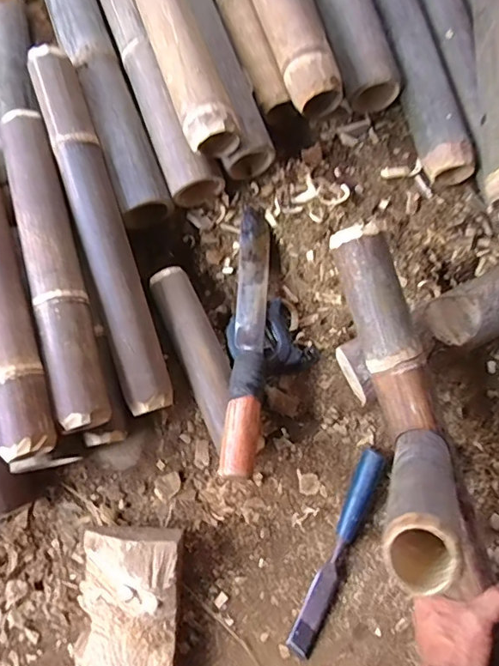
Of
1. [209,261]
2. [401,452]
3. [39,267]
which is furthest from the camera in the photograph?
[209,261]

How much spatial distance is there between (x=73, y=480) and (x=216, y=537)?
0.597 feet

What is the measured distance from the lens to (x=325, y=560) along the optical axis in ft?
1.969

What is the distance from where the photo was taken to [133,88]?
2.124 feet

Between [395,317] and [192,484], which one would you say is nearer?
[395,317]

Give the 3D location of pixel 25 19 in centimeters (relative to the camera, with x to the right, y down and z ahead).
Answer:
(-33.9, -47.6, 69.7)

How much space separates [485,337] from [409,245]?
0.487 ft

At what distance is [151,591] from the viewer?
550 millimetres

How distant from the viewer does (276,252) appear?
0.653 metres

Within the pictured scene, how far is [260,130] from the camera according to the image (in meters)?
0.607

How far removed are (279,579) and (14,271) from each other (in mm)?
455

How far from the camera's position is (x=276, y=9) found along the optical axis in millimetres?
585

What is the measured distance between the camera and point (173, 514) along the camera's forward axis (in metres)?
0.612

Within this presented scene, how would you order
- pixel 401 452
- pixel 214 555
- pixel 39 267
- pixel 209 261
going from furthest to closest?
pixel 209 261
pixel 214 555
pixel 39 267
pixel 401 452

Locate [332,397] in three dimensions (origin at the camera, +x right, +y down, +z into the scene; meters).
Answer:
(0.102, 0.074, 0.630)

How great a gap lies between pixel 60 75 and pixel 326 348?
47.5cm

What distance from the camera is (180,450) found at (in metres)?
0.618

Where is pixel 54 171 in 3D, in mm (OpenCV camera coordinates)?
(-235, -198, 579)

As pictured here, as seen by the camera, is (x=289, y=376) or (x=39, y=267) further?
(x=289, y=376)

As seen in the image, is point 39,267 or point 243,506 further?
point 243,506

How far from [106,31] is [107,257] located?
35.6 cm

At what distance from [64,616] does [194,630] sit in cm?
14.7

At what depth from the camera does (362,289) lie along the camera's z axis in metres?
0.509
